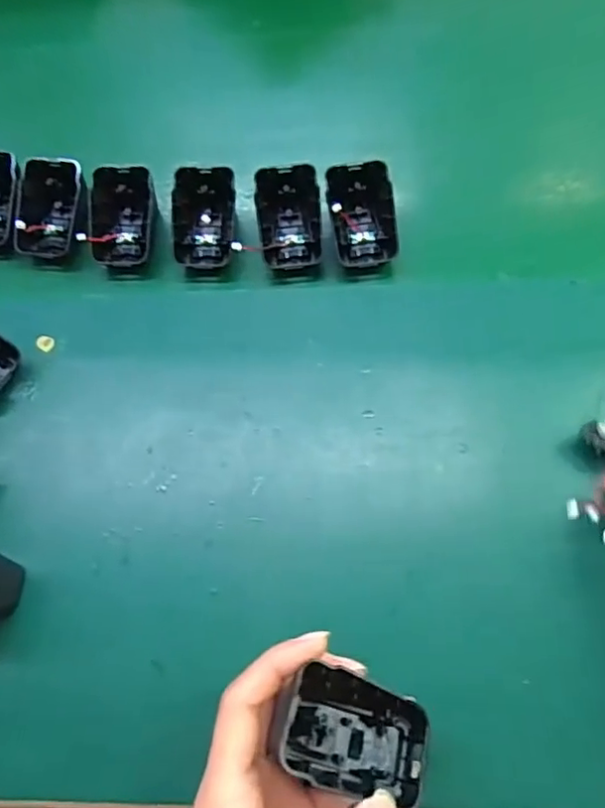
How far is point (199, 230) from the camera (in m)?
0.401
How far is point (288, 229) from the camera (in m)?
0.387
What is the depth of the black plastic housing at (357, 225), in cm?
40.4
